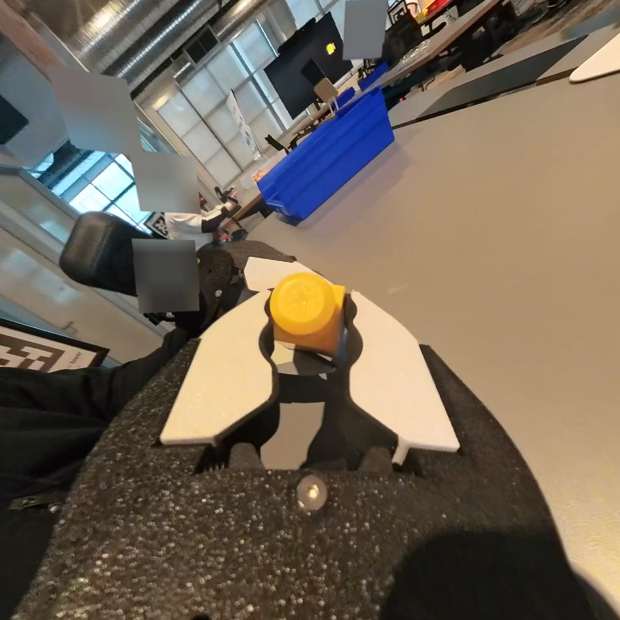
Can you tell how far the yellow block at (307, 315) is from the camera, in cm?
About 10.3 cm.
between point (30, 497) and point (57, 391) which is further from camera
Point (57, 391).
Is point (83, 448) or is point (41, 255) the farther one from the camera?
Point (41, 255).
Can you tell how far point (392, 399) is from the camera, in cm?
About 7.1 cm.
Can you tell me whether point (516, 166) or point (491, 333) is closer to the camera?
Point (491, 333).
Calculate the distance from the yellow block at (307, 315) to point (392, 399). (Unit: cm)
About 4.6 cm.
